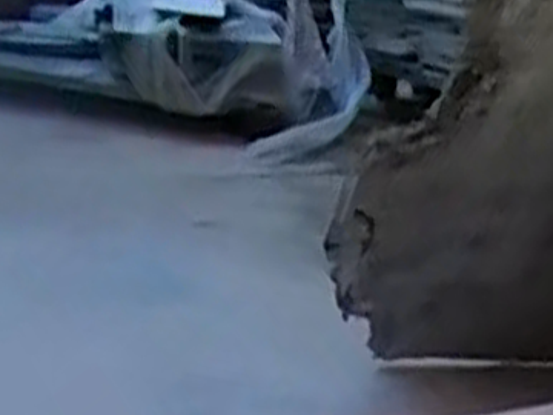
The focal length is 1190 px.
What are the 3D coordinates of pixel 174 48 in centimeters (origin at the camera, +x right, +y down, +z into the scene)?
(-24.1, -37.6, 288.2)

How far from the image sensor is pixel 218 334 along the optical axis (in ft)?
7.07

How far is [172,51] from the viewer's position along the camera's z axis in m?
2.89

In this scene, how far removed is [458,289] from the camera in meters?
1.86

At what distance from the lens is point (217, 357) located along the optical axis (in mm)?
2143

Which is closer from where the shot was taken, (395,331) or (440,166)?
(440,166)

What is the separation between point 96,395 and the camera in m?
2.05

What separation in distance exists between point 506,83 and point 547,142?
0.565 ft

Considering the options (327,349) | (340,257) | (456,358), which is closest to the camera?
(340,257)

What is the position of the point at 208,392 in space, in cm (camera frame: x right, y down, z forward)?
(-12.2, 32.9, 211.5)

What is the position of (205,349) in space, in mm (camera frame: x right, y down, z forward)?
(-128, 256, 2146)

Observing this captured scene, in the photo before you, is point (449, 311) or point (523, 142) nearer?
point (523, 142)

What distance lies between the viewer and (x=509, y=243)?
1788 millimetres

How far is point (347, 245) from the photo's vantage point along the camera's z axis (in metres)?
1.70

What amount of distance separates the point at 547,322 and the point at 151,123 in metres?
0.93

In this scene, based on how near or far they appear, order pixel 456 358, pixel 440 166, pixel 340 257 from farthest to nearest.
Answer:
pixel 456 358 > pixel 340 257 > pixel 440 166

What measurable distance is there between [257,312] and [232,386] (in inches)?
5.99

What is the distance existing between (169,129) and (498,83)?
1158 millimetres

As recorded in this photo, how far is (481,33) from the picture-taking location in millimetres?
1392

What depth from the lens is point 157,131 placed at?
2.44 m

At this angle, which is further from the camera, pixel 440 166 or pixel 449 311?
pixel 449 311

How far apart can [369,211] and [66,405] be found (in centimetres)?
71.2

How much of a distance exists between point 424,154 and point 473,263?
0.33 m
